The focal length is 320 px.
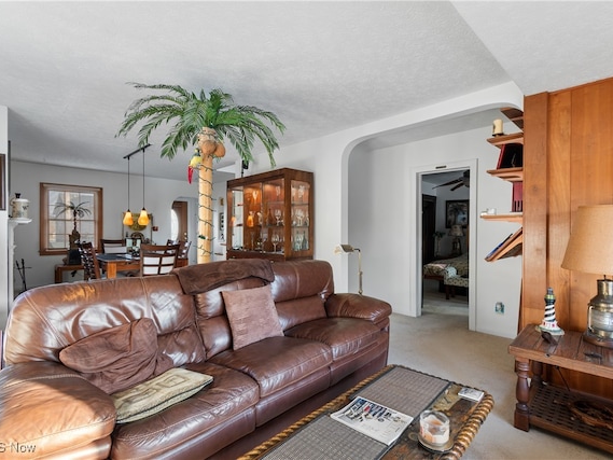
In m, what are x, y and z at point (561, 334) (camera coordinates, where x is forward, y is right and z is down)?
(2.03, 1.67, 0.68)

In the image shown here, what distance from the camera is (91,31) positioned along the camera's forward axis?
2.08m

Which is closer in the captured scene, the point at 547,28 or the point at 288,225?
the point at 547,28

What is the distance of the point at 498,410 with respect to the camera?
2176 millimetres

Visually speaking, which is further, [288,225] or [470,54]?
[288,225]

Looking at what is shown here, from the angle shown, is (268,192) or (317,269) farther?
(268,192)

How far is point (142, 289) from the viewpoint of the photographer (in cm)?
202

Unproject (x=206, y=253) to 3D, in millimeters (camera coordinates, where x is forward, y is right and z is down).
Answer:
(2944, -895, 214)

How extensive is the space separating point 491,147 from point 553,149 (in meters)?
1.76

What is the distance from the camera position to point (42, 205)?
642 centimetres

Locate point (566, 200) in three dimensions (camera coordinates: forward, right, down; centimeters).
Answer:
(220, 183, -20)

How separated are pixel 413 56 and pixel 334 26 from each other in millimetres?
684

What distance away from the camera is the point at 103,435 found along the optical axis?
124cm

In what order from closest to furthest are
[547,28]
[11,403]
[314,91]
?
1. [11,403]
2. [547,28]
3. [314,91]

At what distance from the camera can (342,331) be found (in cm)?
238

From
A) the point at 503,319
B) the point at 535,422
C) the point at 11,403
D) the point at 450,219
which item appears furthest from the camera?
the point at 450,219

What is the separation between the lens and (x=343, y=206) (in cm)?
414

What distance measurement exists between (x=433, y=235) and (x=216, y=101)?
258 inches

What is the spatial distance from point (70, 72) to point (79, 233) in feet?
16.8

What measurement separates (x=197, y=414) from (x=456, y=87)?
3.05 meters

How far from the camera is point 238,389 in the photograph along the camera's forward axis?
1.64 metres

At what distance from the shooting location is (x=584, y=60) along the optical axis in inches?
70.7

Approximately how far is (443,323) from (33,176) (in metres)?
7.64
